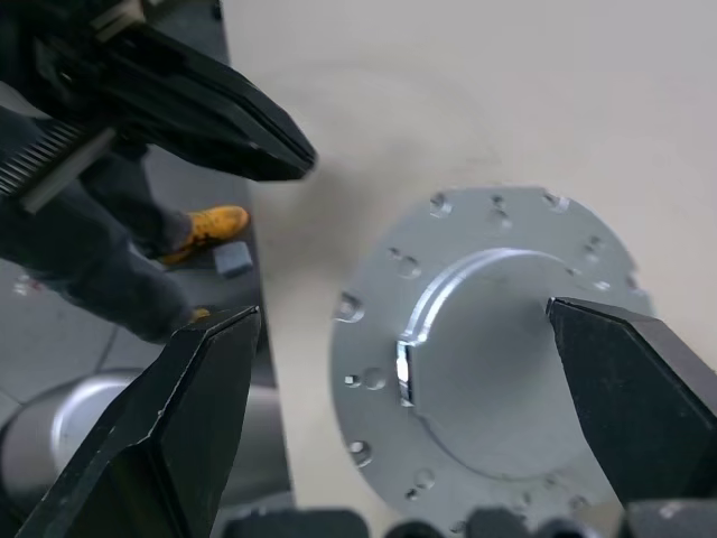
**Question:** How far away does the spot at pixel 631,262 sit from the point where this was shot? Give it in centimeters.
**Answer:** Maybe 11.7 centimeters.

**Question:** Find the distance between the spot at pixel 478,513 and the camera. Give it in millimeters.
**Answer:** The camera is 54 millimeters from the spot at pixel 478,513.

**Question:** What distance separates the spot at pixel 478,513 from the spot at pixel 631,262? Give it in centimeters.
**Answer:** About 9.2 centimeters apart.

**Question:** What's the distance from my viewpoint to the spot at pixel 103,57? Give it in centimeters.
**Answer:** Somewhere near 14.2 centimeters.

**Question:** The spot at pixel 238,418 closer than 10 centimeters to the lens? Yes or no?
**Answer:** yes

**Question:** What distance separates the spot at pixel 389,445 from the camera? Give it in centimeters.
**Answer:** 9.8 centimeters.

